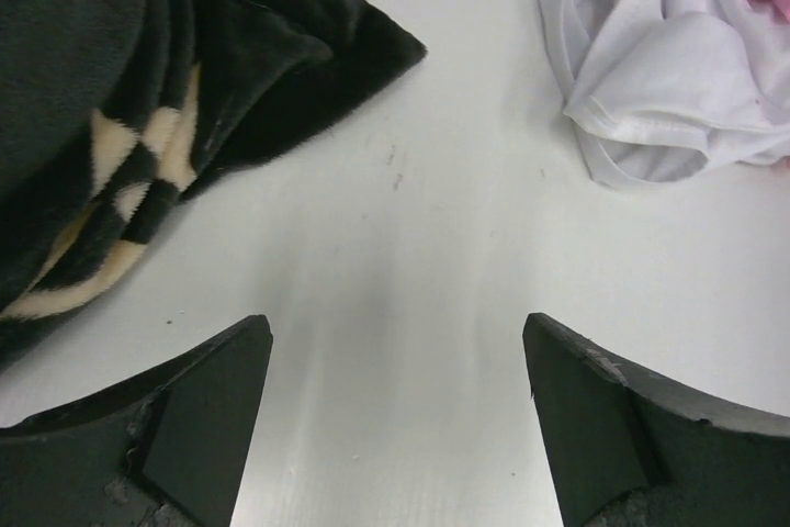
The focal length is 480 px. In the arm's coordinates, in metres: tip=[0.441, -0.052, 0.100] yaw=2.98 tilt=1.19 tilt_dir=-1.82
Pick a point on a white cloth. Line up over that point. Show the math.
White cloth: pixel (700, 82)
Spot straight below the gripper: (358, 355)
Gap right in the picture ≈ 0.164 m
Gap up in the picture ≈ 0.132 m
Picture right, in the arm's axes = (cos(yaw), sin(yaw)) = (cos(2.98), sin(2.98)) = (-0.987, 0.161)
Picture up, in the arm's axes = (-sin(yaw), cos(yaw)) = (-0.161, -0.987)
Move = gap right · picture right + gap up · picture up = 0.164 · (-0.987, 0.161) + 0.132 · (-0.161, -0.987) = (-0.183, -0.104) m
New position = tip + move = (0.441, -0.052) + (-0.183, -0.104) = (0.258, -0.156) m
Length of the move = √((-0.183)² + (-0.104)²) = 0.210 m
Lined up to begin with (within 0.02 m)? 0.210 ≥ 0.02, so no
